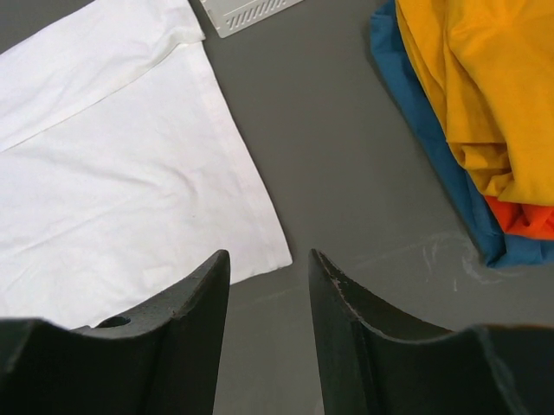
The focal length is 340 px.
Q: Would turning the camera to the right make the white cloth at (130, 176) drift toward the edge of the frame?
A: Yes.
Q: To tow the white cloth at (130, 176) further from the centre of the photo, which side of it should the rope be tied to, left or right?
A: Left.
